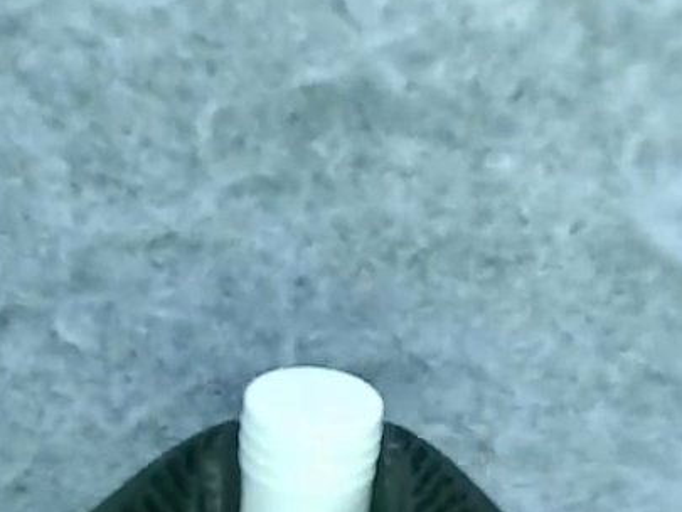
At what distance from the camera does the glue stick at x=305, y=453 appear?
Depth: 10.2 cm.

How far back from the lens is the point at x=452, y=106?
It's roughly 10.5 cm from the lens.

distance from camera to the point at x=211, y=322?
It's 11.5 cm away.

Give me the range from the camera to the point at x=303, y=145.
Around 10.7 cm.

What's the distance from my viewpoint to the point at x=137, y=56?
It's about 10.3 cm away.

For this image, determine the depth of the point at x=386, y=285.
About 11.3 cm.

